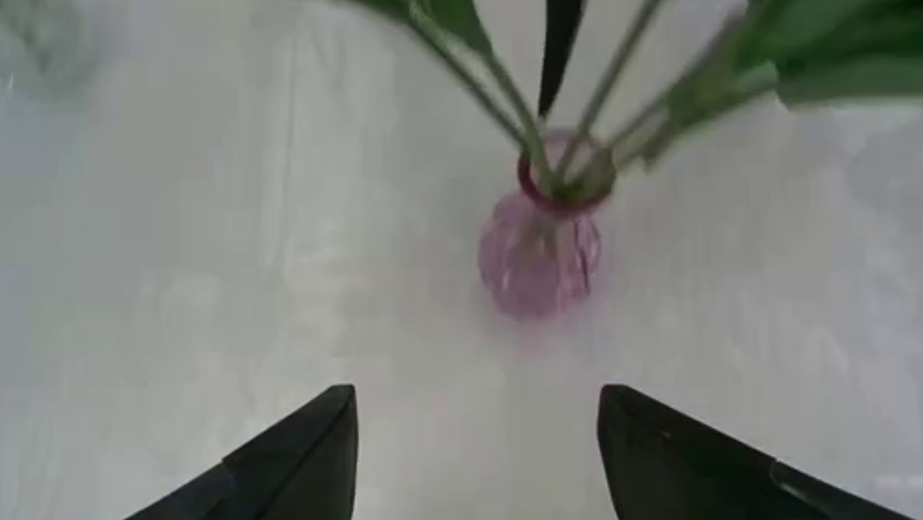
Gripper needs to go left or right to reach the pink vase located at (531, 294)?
Right, that's it.
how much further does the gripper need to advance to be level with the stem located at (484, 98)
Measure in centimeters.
Approx. 29.3 centimeters.
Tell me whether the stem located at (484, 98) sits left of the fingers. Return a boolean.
False
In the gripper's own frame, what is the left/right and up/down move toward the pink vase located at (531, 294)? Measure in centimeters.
It's 4.8 centimeters right and 4.8 centimeters down in the gripper's frame.
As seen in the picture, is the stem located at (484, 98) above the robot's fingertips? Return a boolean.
True.
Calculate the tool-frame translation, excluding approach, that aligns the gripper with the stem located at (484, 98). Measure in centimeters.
The alignment correction needed for the stem located at (484, 98) in gripper coordinates is 2.7 centimeters right and 5.1 centimeters up.
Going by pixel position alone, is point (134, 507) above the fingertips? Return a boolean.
False.
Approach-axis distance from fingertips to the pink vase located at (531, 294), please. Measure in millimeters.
Something like 215 millimeters.
